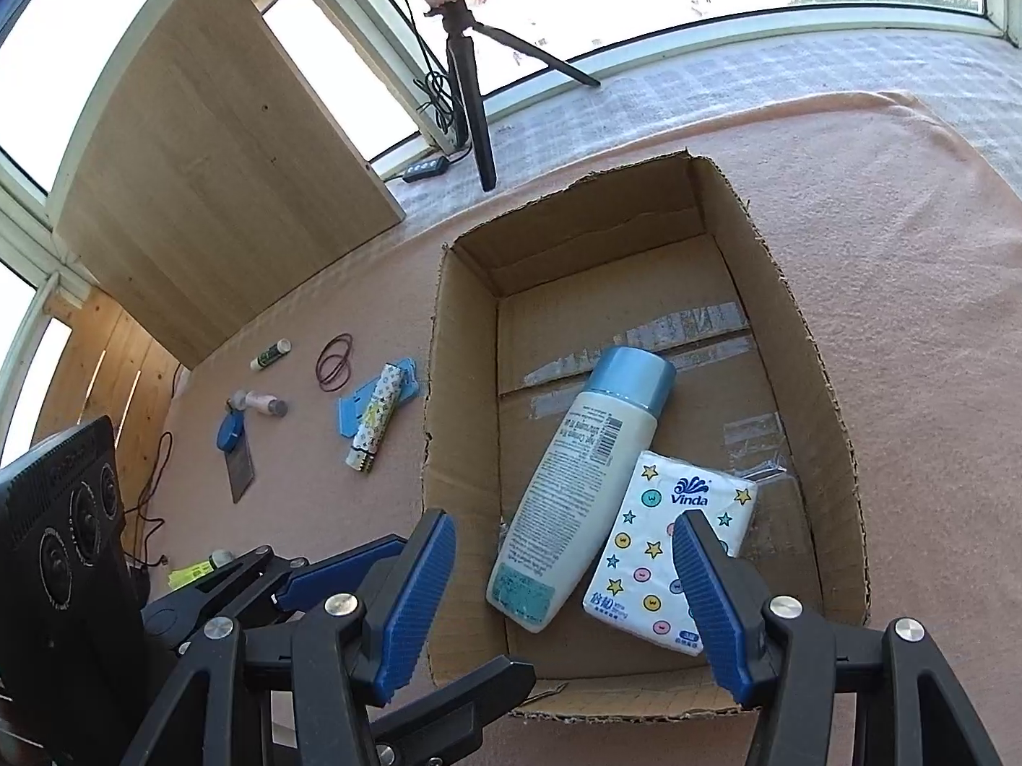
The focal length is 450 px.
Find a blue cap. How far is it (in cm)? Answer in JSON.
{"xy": [633, 375], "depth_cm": 21.0}
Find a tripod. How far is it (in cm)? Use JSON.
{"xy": [461, 86], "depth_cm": 33.0}
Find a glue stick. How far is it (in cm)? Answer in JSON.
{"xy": [385, 395], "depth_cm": 30.4}
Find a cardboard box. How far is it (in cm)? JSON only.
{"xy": [650, 255], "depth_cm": 27.0}
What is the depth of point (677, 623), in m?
0.153
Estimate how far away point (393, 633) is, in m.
0.069
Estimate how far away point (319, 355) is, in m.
0.391
